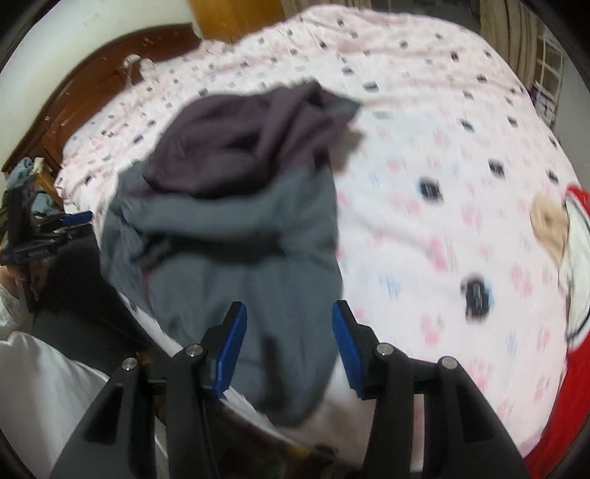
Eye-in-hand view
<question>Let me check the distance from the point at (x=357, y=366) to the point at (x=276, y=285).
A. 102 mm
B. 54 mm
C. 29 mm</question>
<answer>A. 102 mm</answer>
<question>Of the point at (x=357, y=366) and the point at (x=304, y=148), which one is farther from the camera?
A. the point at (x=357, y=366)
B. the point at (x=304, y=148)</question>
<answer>B. the point at (x=304, y=148)</answer>
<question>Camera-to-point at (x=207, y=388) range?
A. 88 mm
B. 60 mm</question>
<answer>B. 60 mm</answer>
